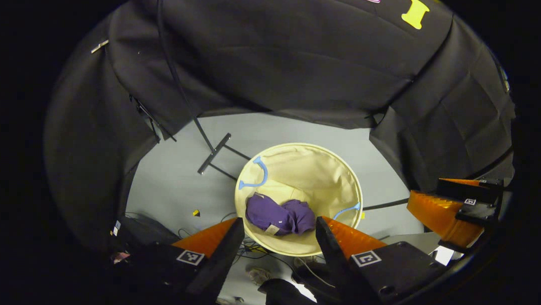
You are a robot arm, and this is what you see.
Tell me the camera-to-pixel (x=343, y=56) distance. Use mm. 525
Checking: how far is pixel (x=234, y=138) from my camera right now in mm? 909
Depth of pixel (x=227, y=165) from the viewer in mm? 843
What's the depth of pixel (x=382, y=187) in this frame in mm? 885
